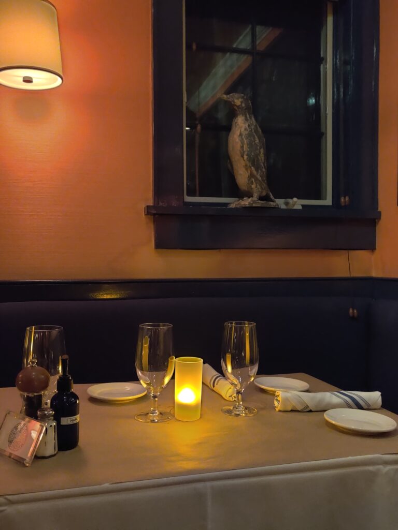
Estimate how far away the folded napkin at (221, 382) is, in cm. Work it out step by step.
Edges: (202, 371), (235, 397)
Actual size ~ 11.3 cm
Size in the image = sqrt((235 - 202)**2 + (397 - 371)**2) = 42 px
Focal length ~ 410 px
Distance from the camera = focal length * actual size / size in the image = 410 * 11.3 / 42 = 110.3 cm
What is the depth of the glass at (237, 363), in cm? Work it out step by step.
Edges: (239, 320), (239, 416)
Actual size ~ 21.2 cm
Size in the image = 416 - 320 = 96 px
Distance from the camera = focal length * actual size / size in the image = 410 * 21.2 / 96 = 90.5 cm
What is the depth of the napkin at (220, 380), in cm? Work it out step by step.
Edges: (202, 370), (235, 397)
Actual size ~ 11.3 cm
Size in the image = sqrt((235 - 202)**2 + (397 - 370)**2) = 43 px
Distance from the camera = focal length * actual size / size in the image = 410 * 11.3 / 43 = 107.7 cm
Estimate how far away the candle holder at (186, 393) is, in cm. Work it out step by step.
Edges: (189, 357), (186, 421)
Actual size ~ 13.7 cm
Size in the image = sqrt((189 - 186)**2 + (421 - 357)**2) = 64 px
Distance from the camera = focal length * actual size / size in the image = 410 * 13.7 / 64 = 87.8 cm
